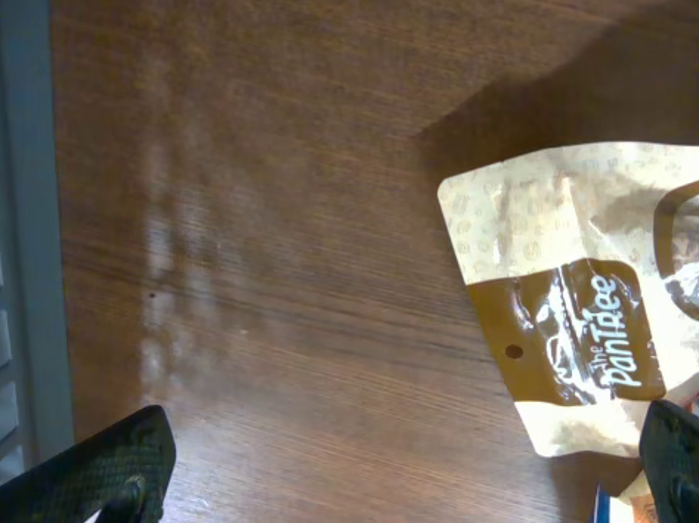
[request] How far forward, along the gripper's axis, is the labelled food packet at (643, 250) from the tips of the jaws?
[reply] 0.087 m
[request] Does the labelled food packet at (643, 250) lie on the left-hand or right-hand side of the gripper?
[reply] right
